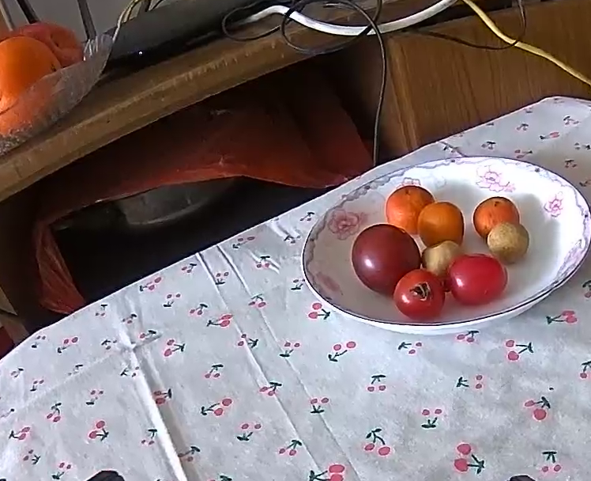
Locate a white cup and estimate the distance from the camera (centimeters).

No white cup visible.

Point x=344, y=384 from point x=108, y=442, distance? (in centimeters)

14.1

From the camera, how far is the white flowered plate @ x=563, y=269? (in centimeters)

30.1

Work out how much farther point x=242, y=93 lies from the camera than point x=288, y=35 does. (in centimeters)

15.7

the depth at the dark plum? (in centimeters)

33.3

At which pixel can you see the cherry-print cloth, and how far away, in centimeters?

x=310, y=427, 28.8 centimetres

